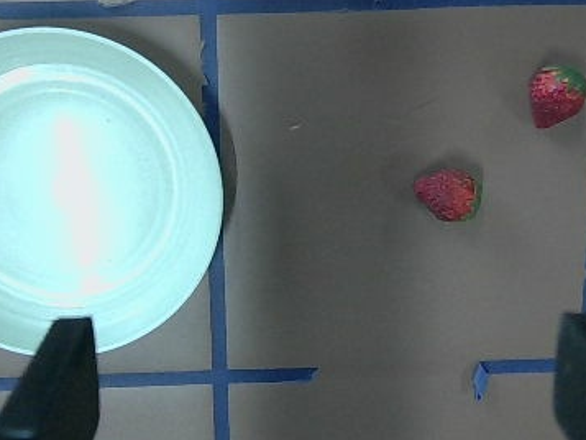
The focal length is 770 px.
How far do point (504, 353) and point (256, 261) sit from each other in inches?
6.69

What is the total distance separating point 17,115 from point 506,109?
0.285 meters

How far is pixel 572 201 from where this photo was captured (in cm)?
47.4

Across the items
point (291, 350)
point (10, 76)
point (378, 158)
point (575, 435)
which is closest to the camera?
point (575, 435)

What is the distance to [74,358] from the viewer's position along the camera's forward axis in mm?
132

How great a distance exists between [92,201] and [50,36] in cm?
9.9

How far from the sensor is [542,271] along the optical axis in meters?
0.487

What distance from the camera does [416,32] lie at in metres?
0.437

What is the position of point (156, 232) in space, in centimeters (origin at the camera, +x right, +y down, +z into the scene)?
(-8.1, 0.7, 45.8)

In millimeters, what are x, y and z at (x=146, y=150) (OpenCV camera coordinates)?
(-85, -40, 442)

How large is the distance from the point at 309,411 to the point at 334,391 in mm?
21

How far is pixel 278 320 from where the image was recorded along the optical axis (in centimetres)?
48.7

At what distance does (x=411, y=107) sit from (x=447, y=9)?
2.36 inches

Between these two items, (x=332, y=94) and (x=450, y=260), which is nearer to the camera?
(x=332, y=94)

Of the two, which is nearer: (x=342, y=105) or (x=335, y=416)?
(x=342, y=105)

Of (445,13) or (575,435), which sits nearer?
(575,435)

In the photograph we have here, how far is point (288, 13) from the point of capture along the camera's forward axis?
43.0 cm

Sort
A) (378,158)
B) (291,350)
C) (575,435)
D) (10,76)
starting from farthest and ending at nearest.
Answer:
(291,350)
(378,158)
(10,76)
(575,435)

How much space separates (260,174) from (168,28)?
101 mm

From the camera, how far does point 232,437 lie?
51.1cm

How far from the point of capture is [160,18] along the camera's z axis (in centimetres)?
42.7

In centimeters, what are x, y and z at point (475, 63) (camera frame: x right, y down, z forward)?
(10.6, -9.1, 44.4)

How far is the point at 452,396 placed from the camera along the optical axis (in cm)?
51.1
